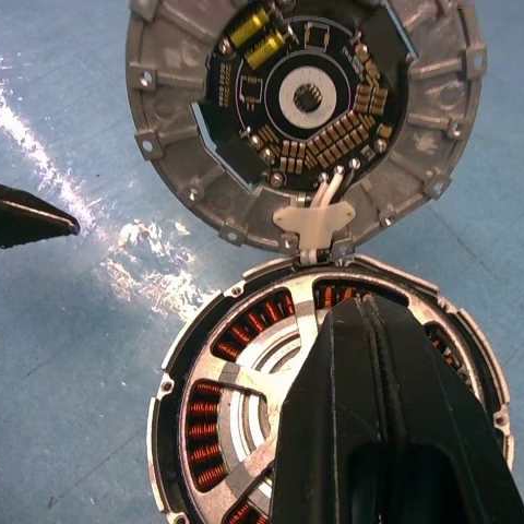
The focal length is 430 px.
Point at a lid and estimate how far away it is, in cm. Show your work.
Position in the image: (301, 122)
Edge pixels: (137, 131), (469, 131)
Size in the image = 469 - 137 = 332 px
Real size ≈ 8.8 cm
Depth = focal length · real size / size in the image = 430 · 8.8 / 332 = 11.4 cm
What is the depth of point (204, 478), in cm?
10.8
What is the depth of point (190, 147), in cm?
11.6
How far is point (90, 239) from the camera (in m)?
0.187
